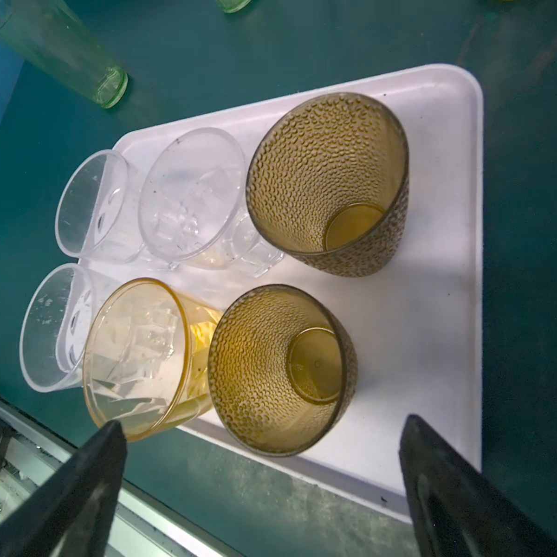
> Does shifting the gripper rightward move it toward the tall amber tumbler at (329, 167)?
Yes
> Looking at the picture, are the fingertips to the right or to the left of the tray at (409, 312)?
Left
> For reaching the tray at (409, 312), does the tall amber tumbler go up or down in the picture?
Down
